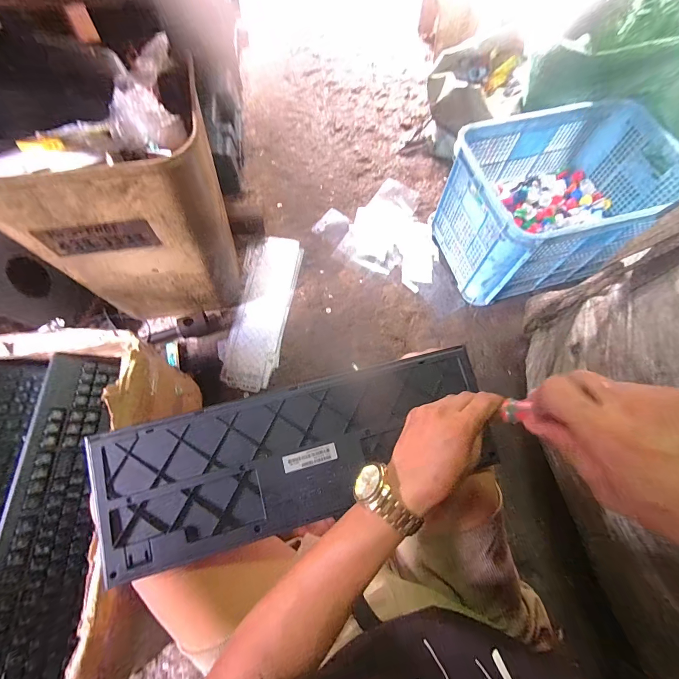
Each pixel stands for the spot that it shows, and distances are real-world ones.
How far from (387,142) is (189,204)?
0.917 metres

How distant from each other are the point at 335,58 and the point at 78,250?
1.346 metres

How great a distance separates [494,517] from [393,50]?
5.517 ft

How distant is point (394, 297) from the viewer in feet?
3.268

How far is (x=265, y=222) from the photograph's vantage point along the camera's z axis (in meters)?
1.048

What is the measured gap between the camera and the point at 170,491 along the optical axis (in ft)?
1.182

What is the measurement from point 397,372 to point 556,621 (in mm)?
686

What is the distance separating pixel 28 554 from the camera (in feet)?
1.437

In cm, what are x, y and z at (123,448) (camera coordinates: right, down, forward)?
(-23.0, 11.6, 36.3)

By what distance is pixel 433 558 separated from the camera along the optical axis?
437mm

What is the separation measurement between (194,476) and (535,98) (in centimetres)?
130.9

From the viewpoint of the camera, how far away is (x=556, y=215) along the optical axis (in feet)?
3.230

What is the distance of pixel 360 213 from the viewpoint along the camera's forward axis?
108.9cm

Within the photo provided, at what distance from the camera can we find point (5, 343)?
527 mm

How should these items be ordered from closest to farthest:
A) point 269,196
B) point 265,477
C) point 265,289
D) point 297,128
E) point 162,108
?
point 265,477 < point 162,108 < point 265,289 < point 269,196 < point 297,128

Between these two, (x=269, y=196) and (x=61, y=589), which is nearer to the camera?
(x=61, y=589)

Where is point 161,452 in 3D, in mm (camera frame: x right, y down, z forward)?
(-194, 123, 370)

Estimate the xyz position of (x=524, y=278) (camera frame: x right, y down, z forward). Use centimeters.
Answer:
(48.2, -15.9, 88.3)

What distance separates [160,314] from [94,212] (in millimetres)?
364

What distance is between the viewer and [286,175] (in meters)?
1.124

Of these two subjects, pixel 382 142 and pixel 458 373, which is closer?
pixel 458 373

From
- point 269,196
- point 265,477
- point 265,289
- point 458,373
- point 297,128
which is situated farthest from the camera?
point 297,128
